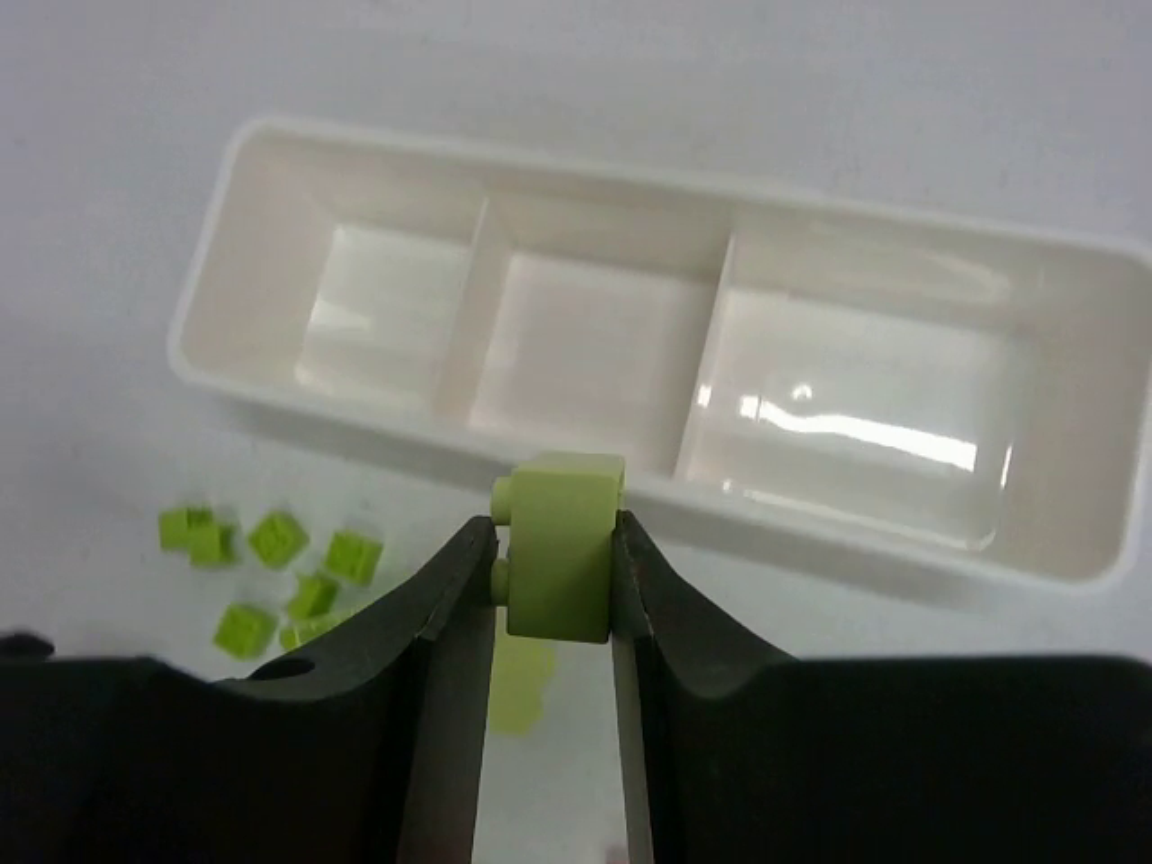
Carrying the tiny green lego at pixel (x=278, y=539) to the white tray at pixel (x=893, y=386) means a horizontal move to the right in the frame.
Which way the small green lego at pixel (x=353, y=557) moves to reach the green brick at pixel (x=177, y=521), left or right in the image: left.
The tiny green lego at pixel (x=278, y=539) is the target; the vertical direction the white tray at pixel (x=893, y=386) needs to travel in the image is down.
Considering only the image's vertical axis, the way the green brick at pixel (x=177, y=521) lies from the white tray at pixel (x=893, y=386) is down.
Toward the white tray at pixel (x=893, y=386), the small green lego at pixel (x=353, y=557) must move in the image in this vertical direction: up.
